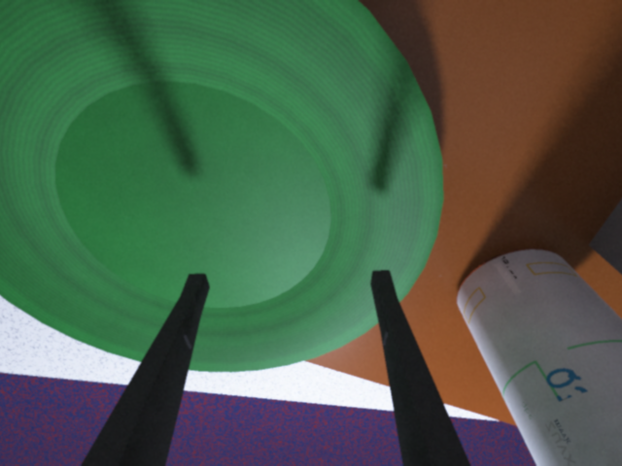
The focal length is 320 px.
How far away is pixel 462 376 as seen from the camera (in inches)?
10.85

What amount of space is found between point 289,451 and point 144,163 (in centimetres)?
229.0

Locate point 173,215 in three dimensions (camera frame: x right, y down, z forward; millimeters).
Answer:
(-71, -9, 165)

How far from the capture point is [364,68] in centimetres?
11.4

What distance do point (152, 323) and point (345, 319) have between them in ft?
0.409

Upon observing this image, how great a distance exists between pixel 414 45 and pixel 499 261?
12.7 cm

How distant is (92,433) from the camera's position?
5.775ft

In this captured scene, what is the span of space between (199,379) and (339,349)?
12.2 cm

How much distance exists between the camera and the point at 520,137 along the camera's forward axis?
0.149 meters

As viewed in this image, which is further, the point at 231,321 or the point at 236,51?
the point at 231,321

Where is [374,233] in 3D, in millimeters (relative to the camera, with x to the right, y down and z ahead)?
(33, 0, 166)

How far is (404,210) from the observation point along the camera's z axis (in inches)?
6.01

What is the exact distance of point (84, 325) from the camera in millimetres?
197

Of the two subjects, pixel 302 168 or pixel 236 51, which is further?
pixel 302 168

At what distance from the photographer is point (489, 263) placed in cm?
18.8

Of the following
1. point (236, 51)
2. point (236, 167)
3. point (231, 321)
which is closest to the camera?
point (236, 51)

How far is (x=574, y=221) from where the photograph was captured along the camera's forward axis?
0.179 metres
